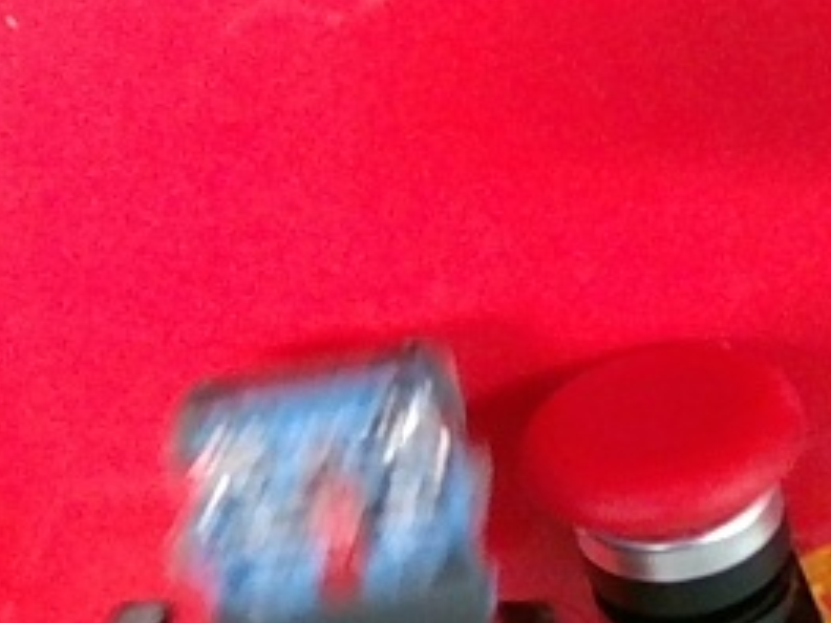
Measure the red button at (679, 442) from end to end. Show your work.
Real size ≈ 4.1 cm
Opposite edges: (524, 442), (801, 442)
Apparent size = 801 − 524 = 277 px
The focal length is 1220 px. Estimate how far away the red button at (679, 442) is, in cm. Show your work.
Distance = focal length × real size ÷ apparent size = 1220 × 4.1 ÷ 277 = 18.1 cm
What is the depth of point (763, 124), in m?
0.173
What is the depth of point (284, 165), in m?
0.181
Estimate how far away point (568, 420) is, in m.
0.183
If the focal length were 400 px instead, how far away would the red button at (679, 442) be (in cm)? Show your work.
Distance = focal length × real size ÷ apparent size = 400 × 4.1 ÷ 277 = 5.9 cm
